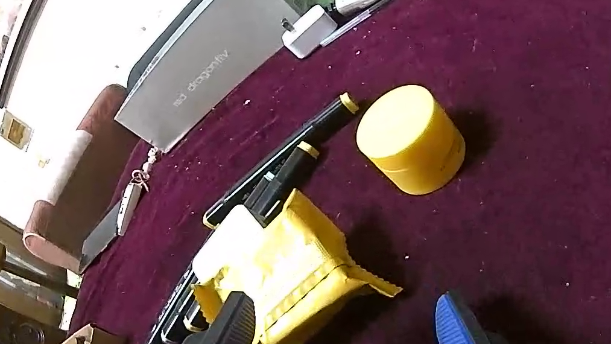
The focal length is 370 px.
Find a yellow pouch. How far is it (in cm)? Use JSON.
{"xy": [290, 269], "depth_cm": 14.3}
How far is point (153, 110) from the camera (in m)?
0.416
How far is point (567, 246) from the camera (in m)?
0.109
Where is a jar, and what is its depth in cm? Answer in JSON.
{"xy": [414, 139], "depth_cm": 13.8}
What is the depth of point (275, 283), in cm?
14.5
